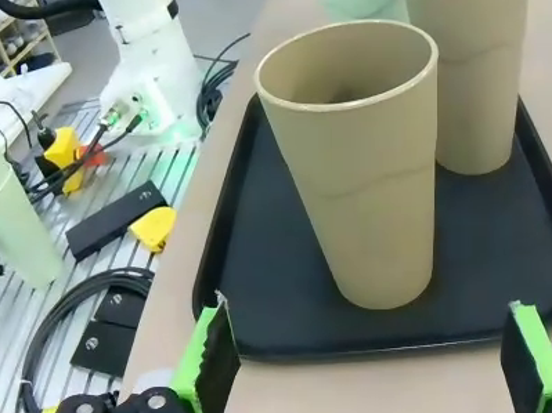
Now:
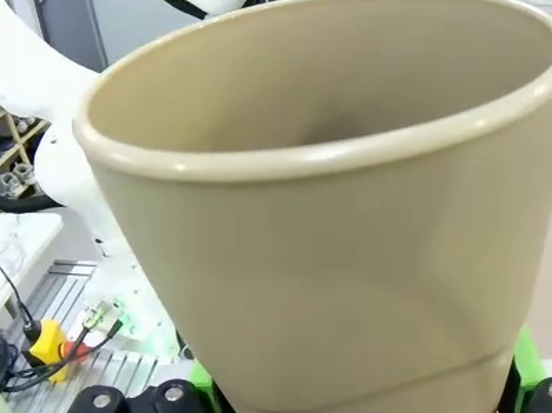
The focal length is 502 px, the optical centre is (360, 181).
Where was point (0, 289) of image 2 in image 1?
[11, 126]
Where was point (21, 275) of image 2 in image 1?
[31, 113]
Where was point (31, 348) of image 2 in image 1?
[45, 152]
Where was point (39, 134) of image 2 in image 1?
[29, 57]
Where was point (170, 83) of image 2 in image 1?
out of view
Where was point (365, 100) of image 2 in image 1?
out of view
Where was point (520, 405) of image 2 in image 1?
on the gripper
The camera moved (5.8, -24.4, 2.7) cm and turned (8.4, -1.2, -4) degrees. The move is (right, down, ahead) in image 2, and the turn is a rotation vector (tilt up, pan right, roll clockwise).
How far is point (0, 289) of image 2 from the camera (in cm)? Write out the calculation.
Same point in image 1: (11, 126)
Lens distortion: too large to triangulate
Estimated depth ≈ 79.4 cm
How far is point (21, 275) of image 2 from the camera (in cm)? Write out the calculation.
Same point in image 1: (31, 113)
Lens distortion: too large to triangulate
Estimated depth ≈ 83.9 cm
